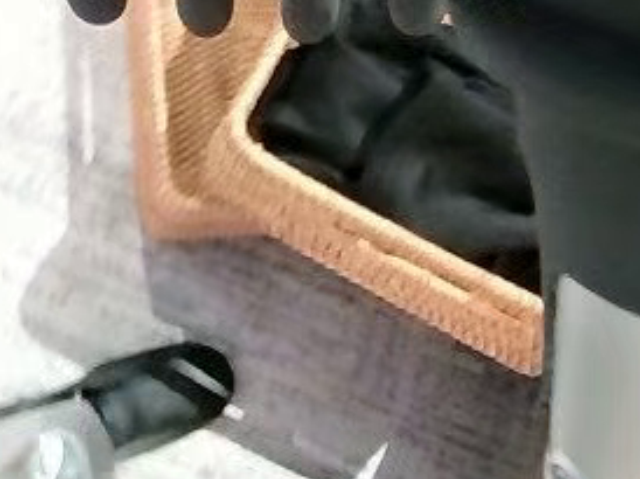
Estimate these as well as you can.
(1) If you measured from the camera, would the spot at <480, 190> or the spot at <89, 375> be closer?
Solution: spot at <480, 190>
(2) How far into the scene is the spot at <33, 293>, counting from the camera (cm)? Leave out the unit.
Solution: 53.3
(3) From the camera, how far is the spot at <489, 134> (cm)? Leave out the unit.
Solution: 40.7
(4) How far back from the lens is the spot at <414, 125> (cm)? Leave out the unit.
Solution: 40.4
